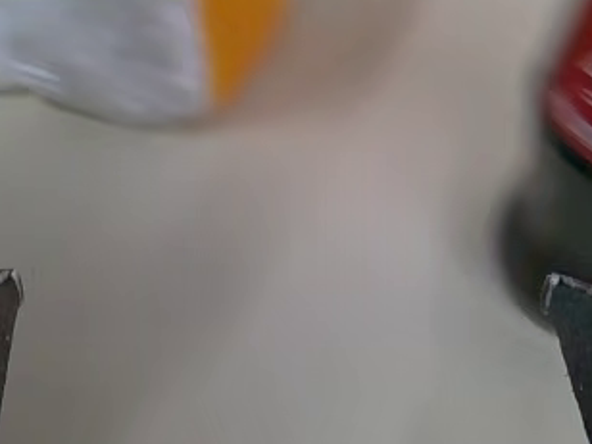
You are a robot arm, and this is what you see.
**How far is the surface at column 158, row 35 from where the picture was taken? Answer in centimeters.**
I'd estimate 21.0 centimeters.

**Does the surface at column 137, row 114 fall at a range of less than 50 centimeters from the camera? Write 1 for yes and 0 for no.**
1

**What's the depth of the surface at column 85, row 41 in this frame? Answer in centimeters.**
Its depth is about 21.7 centimeters.

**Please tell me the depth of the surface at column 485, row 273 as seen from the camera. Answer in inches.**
It's 8.5 inches away.

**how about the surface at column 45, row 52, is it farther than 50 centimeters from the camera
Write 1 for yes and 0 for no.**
0

